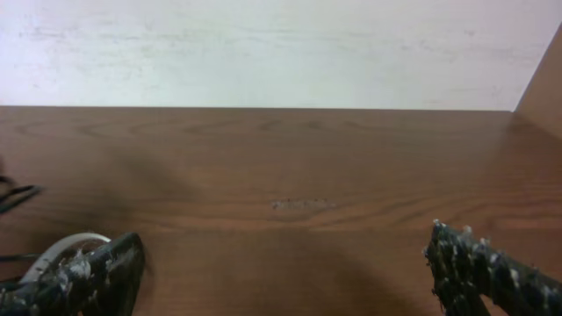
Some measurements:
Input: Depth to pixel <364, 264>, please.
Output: 28.5 cm
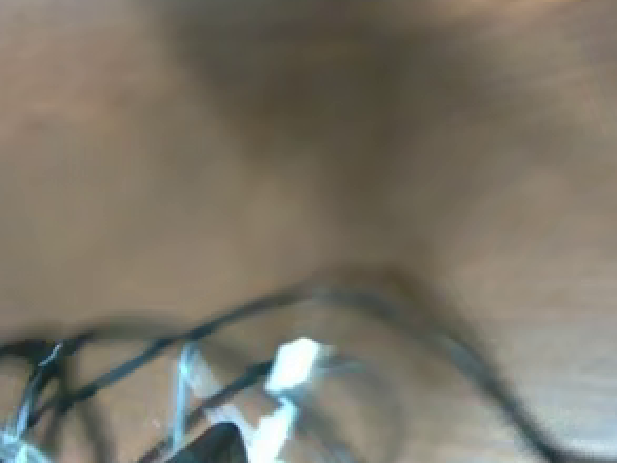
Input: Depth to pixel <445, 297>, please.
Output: 24.9 cm
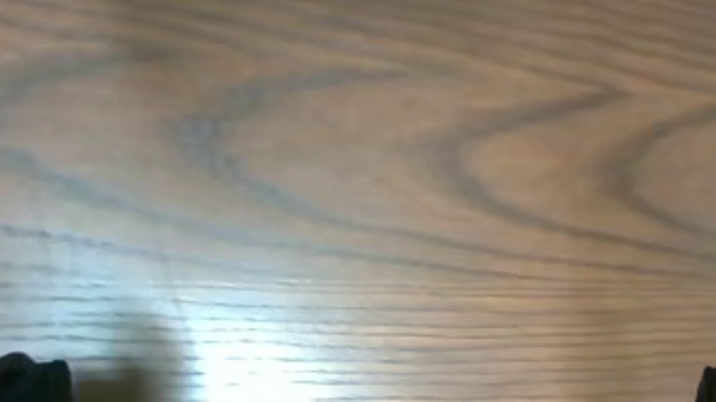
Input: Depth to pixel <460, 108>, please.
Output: 31.7 cm
